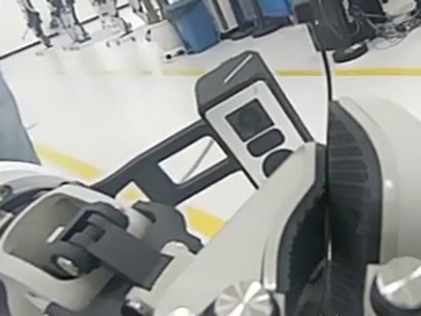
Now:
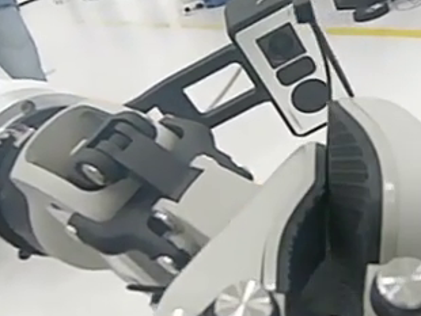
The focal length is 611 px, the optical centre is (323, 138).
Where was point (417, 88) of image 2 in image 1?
hidden
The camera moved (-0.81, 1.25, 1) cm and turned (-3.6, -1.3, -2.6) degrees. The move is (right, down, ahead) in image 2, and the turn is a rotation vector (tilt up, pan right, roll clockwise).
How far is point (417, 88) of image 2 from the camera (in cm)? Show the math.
Same point in image 1: hidden, so can't triangulate
Depth by eye ≈ 276.0 cm
